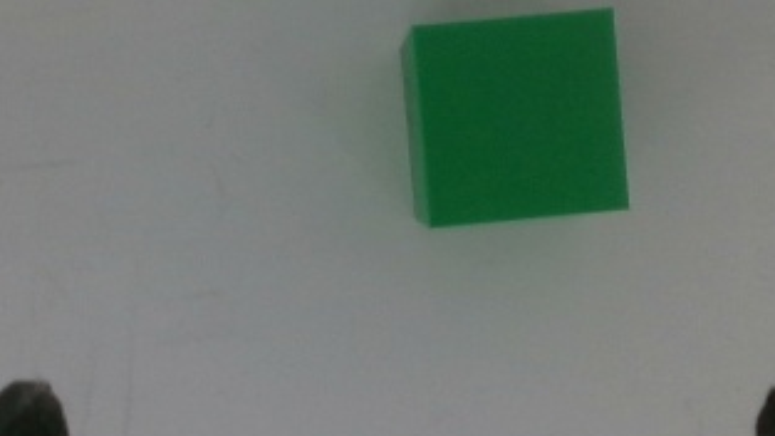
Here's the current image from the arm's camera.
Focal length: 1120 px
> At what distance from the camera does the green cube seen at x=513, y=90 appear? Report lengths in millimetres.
267 millimetres.
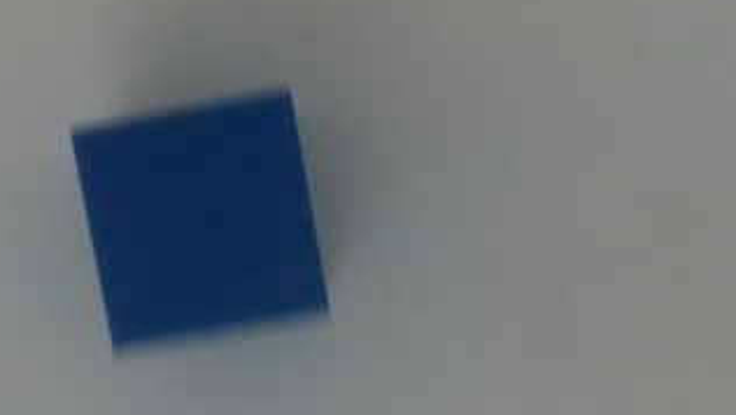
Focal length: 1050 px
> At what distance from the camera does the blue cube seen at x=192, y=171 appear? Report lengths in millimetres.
234 millimetres.
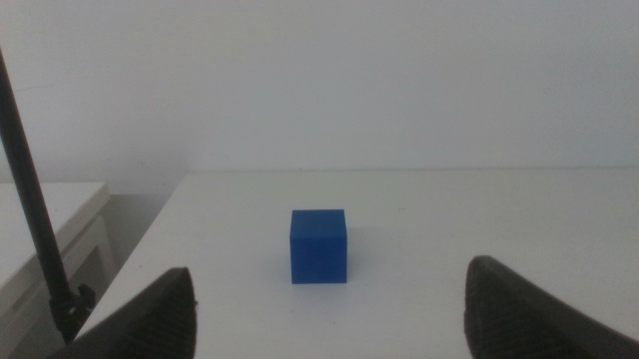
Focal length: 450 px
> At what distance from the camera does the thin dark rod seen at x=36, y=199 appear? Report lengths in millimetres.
428 millimetres.
